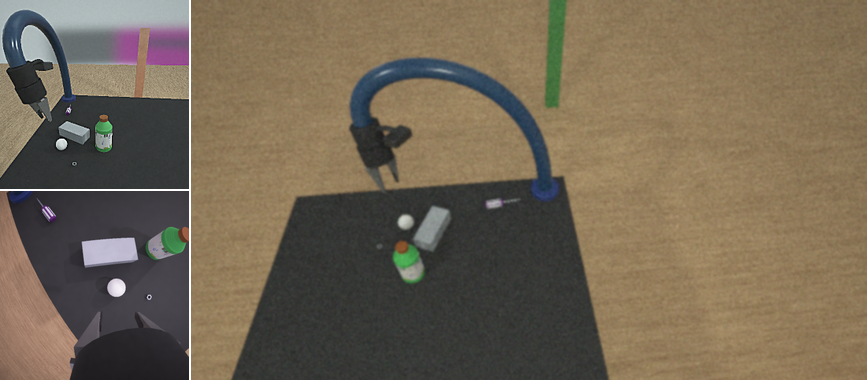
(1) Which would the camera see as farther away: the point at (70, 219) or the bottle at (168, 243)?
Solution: the point at (70, 219)
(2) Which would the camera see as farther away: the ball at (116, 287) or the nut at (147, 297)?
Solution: the nut
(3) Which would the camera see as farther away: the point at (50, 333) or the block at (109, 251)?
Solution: the point at (50, 333)
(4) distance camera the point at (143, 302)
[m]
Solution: about 0.305 metres
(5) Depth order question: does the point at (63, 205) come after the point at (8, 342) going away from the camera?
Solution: no
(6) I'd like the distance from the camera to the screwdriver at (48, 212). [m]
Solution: about 0.267 metres
